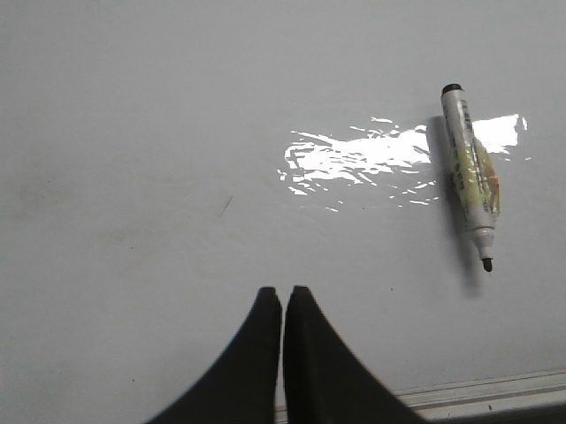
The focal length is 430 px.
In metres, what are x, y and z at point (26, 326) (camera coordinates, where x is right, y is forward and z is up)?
(-0.150, 0.258, -0.077)

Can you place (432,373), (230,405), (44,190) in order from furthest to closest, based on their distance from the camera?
(44,190) > (432,373) > (230,405)

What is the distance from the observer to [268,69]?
1.098ft

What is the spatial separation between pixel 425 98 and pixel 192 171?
179mm

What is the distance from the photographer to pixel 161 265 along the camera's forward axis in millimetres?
271

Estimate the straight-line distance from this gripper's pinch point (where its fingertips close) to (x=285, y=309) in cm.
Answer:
11.4

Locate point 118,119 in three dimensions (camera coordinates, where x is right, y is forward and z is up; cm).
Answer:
(-11.8, 31.3, 5.3)

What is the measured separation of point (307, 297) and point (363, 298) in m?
0.16

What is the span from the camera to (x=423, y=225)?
28.0 cm

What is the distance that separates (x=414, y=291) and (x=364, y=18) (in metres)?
0.22

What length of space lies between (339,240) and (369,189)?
4.3 centimetres

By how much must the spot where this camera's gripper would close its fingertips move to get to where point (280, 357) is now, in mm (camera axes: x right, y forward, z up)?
(-1, 47, -28)

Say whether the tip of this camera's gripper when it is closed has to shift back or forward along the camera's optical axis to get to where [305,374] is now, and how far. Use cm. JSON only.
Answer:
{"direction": "back", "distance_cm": 4.2}

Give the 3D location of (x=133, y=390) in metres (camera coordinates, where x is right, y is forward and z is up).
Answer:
(-0.081, 0.240, -0.107)

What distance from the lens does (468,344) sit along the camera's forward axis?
0.787 ft

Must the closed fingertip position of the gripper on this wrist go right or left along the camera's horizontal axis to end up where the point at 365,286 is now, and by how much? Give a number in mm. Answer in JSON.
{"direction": "right", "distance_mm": 49}

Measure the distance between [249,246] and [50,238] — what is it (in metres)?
0.13

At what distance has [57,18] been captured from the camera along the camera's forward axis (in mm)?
345

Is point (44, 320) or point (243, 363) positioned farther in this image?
point (44, 320)

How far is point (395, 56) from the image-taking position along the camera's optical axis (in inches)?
13.46

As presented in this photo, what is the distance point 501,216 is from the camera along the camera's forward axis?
28.3cm

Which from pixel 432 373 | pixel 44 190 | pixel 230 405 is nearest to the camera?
pixel 230 405

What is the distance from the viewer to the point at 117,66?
33.1 centimetres

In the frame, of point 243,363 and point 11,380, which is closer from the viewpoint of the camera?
point 243,363

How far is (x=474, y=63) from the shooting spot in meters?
0.34

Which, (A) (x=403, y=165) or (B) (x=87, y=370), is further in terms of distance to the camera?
(A) (x=403, y=165)

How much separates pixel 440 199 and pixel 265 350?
0.23 metres
